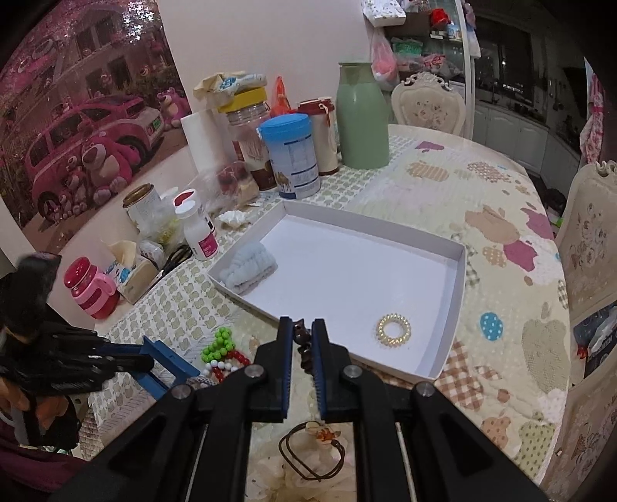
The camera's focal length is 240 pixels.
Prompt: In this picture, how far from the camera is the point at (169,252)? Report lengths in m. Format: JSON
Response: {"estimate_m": 0.447}

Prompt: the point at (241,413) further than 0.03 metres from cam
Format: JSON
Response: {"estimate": true}

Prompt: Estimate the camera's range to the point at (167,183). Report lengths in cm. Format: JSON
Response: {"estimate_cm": 49.5}

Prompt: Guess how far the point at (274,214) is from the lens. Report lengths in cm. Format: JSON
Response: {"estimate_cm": 43.9}

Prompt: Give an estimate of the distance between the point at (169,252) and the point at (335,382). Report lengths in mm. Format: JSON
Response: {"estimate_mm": 472}

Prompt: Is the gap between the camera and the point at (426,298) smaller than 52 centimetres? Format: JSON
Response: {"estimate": true}

